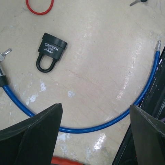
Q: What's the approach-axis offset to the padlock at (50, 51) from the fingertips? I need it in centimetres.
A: It's 20.3 centimetres.
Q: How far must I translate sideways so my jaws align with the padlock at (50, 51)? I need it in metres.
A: Looks like 0.113 metres to the left.
